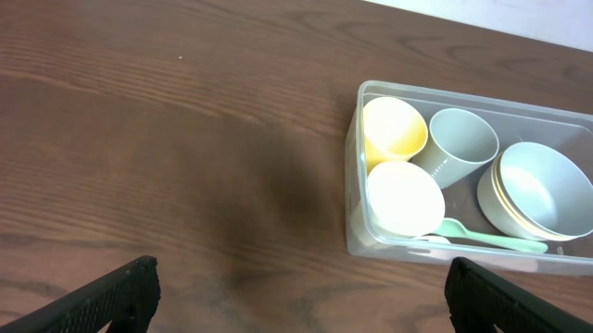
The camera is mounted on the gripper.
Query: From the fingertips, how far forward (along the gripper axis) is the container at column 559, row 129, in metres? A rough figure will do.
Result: Around 0.29 m to go.
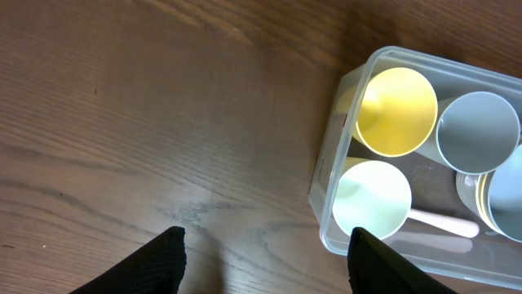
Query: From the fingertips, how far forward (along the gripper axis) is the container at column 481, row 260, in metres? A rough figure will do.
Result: Around 0.15 m to go.
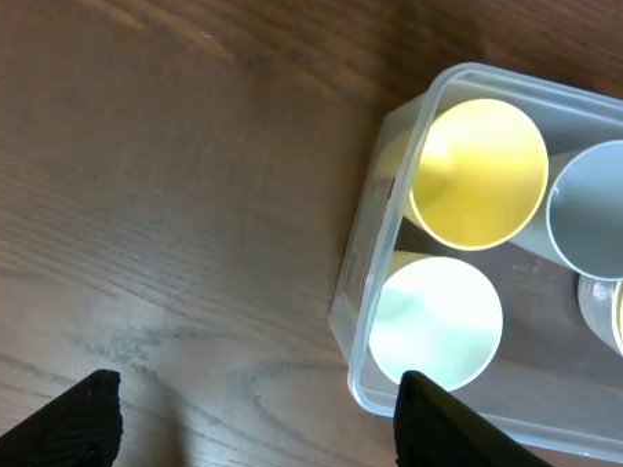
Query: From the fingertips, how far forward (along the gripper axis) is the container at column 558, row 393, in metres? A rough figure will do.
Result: Around 0.19 m to go.
